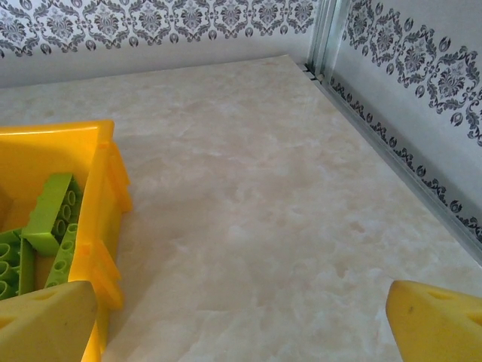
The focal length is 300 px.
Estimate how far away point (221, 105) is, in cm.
40.1
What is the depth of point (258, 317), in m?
0.214
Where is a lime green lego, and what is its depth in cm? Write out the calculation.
Position in the image: (57, 209)
Edges: (37, 250), (73, 177)
Span in the image = √((73 − 37)² + (250 − 177)²) = 81 px
Actual span ≈ 6.7 cm
Distance from the camera = focal length × actual span / span in the image = 300 × 6.7 / 81 = 24.8 cm
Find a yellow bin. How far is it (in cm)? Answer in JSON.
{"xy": [80, 148], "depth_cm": 24.5}
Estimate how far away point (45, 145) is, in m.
0.237
